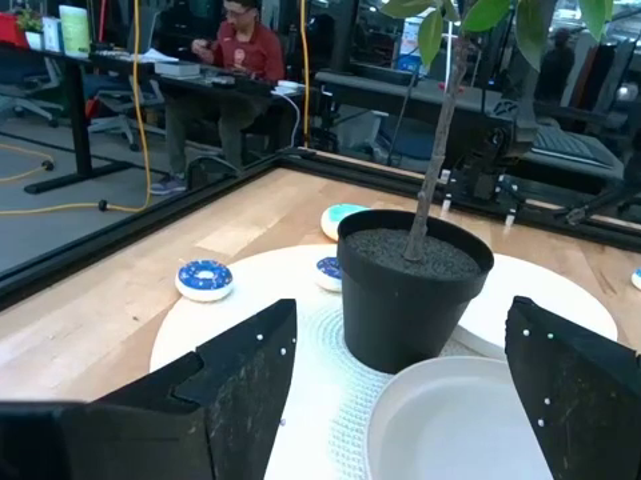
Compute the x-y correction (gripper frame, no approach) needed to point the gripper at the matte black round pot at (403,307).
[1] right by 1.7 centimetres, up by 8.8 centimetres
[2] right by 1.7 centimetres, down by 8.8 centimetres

2

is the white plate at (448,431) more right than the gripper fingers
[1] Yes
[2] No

1

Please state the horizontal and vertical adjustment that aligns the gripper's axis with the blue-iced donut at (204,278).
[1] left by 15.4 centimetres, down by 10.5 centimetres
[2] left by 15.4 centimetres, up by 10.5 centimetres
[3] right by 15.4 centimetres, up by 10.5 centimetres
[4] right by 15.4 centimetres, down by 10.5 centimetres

1

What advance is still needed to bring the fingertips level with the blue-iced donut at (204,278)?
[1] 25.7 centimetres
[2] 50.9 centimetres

1

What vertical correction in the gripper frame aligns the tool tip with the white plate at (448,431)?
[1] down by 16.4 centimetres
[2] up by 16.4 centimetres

1

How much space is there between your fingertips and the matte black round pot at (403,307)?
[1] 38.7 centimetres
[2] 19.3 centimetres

2

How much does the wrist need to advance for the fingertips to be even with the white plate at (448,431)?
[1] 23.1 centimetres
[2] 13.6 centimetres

2

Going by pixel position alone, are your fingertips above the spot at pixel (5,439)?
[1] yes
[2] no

1

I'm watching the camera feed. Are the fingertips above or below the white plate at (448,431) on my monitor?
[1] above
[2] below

1

